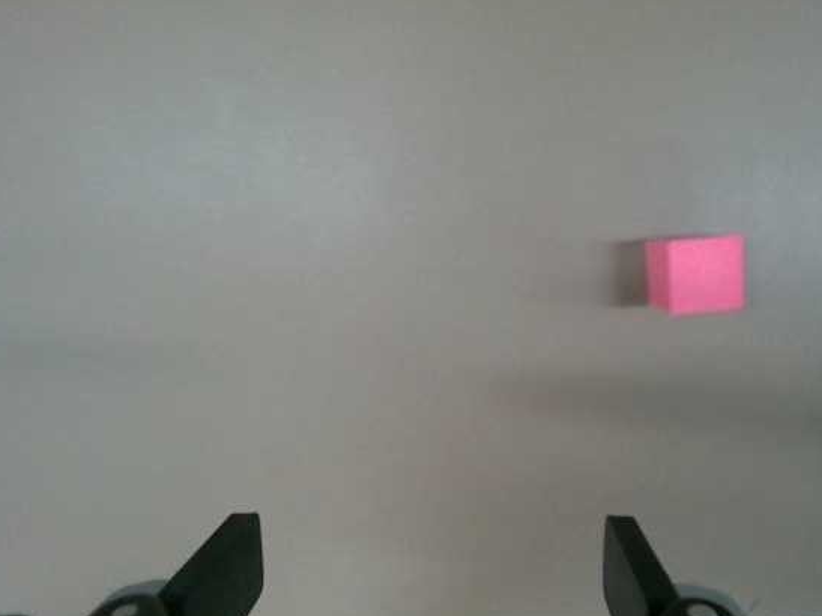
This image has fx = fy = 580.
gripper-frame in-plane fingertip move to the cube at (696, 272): 191 millimeters right and 80 millimeters up.
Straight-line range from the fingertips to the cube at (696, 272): 371 millimeters.
